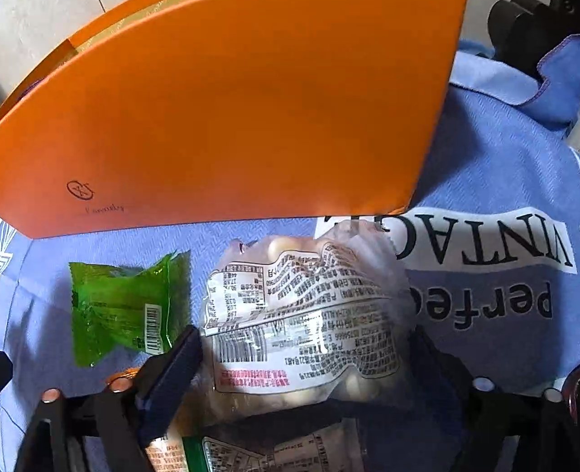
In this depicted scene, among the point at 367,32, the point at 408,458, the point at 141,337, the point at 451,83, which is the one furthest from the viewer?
the point at 451,83

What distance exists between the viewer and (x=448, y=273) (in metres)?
0.12

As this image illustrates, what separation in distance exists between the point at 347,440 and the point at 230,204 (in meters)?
0.12

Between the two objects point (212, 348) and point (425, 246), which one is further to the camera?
point (425, 246)

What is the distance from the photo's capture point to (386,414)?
95 mm

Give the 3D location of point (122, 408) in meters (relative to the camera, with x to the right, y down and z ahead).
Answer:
(-0.048, 0.047, 0.057)

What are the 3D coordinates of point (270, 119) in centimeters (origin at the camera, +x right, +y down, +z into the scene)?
(-0.7, -3.9, 8.8)

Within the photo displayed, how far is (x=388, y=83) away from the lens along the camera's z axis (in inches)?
2.80

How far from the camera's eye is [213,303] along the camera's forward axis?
0.11 meters

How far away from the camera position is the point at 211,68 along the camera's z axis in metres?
0.07

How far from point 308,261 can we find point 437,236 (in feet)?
0.24

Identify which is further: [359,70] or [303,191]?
[303,191]

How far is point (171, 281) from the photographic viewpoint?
137 mm

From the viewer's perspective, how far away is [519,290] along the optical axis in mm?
101

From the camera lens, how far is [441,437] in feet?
0.28

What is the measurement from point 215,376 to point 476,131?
0.692 ft

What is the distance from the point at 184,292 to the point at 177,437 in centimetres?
7.5

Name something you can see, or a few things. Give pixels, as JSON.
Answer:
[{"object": "clear snack bag", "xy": [302, 306]}]
